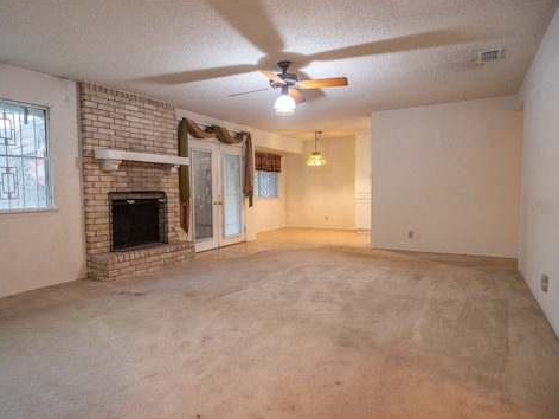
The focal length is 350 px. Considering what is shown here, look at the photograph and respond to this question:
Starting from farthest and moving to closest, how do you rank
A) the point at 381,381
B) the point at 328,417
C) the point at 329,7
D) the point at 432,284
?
the point at 432,284, the point at 329,7, the point at 381,381, the point at 328,417

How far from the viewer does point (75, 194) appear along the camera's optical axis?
168 inches

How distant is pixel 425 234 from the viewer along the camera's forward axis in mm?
6198

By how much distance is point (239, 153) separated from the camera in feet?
23.8

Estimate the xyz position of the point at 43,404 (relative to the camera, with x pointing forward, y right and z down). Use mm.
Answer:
(1776, -1260, 1036)

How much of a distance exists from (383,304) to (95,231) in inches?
142

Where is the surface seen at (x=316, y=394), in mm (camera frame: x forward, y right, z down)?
(1910, 197, 1008)

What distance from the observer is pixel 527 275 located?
13.2ft

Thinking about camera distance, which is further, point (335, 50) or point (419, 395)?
point (335, 50)

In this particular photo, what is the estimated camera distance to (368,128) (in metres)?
8.04

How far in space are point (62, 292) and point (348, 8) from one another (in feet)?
13.1

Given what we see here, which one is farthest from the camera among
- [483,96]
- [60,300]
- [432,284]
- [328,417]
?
[483,96]

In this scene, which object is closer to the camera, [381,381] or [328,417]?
[328,417]

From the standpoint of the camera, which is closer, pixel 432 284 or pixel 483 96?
pixel 432 284

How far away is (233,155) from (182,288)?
378cm

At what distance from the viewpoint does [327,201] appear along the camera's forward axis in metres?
9.73

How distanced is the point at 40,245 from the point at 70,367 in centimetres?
238

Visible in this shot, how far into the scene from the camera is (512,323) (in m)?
2.95

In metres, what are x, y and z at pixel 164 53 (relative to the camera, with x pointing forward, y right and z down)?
(3.47, -1.18, -1.59)

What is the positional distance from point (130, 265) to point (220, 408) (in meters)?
3.18

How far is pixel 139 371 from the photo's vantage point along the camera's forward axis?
83.6 inches

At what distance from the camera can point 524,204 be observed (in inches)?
168

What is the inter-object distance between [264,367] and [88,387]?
1.04 meters
